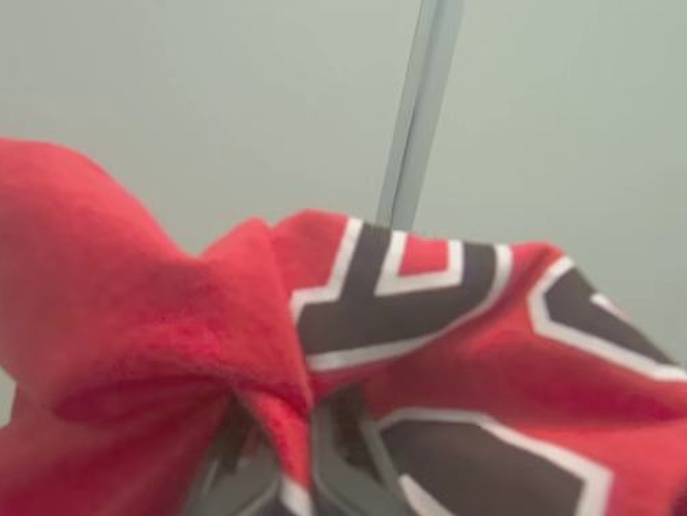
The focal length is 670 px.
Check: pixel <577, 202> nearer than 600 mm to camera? no
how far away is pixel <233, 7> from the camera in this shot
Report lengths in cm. 70.9 cm
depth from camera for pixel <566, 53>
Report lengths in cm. 105.0 cm
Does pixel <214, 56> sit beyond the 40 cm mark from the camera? yes
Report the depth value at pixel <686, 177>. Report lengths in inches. 54.0 in
